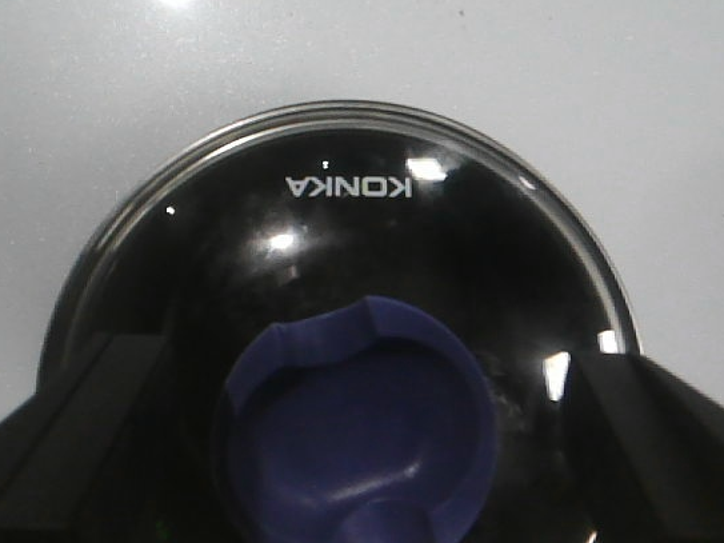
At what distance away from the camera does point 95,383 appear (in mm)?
93

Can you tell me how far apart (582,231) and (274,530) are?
0.118 metres

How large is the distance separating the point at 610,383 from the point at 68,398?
7.6cm

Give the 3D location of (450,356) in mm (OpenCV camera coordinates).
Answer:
(19, 19, 144)

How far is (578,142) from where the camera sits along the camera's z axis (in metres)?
0.284

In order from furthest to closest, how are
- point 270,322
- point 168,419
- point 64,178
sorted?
point 64,178, point 270,322, point 168,419

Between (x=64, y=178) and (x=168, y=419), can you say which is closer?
(x=168, y=419)

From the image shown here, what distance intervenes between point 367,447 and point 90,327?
0.296 feet

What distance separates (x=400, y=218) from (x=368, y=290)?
0.023m

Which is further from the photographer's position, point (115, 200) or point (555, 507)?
point (115, 200)

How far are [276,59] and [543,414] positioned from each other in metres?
0.182

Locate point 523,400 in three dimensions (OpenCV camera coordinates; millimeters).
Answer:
(46, 37, 189)

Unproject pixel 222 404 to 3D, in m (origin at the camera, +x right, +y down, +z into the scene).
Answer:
(-0.030, 0.029, 0.144)

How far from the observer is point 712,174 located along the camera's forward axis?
286mm

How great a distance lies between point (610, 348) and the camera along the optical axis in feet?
0.630

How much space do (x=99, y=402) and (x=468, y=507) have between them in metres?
0.086

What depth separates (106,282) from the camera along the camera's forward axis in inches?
7.38

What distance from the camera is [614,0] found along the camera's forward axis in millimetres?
285

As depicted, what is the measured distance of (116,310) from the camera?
18.8cm

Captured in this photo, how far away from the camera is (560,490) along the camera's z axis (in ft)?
0.626

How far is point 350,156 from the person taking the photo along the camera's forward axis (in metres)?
0.187

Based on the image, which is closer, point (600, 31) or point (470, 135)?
point (470, 135)

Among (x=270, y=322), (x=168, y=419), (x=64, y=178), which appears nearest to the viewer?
(x=168, y=419)
